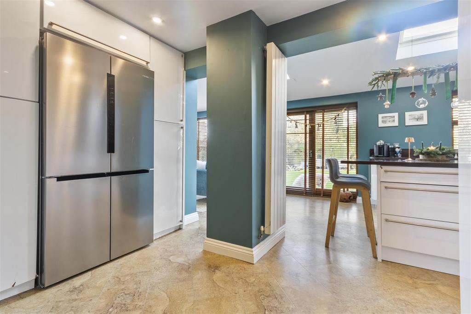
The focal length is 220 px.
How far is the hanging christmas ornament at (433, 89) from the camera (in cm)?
230.3
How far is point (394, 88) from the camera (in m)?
2.307
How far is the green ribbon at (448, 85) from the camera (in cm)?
210.9
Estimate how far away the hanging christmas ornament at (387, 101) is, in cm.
273.4
